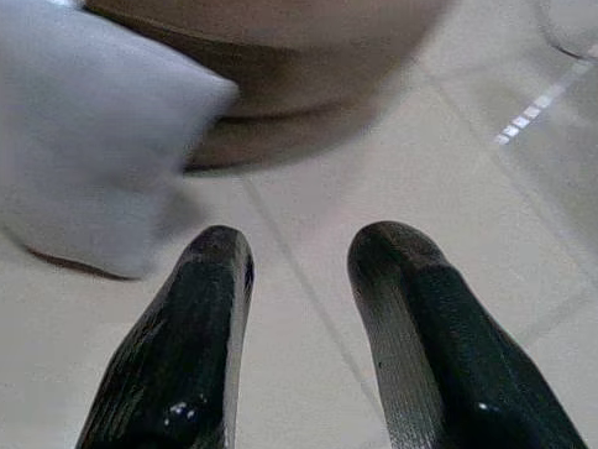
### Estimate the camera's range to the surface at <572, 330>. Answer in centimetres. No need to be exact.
95 centimetres

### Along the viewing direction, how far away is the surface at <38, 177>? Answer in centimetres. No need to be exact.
56 centimetres

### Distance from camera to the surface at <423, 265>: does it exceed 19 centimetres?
no

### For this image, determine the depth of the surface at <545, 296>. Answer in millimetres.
972 millimetres

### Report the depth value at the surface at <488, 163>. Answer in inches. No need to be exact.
43 inches

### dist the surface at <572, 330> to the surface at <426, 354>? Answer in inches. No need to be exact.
40 inches

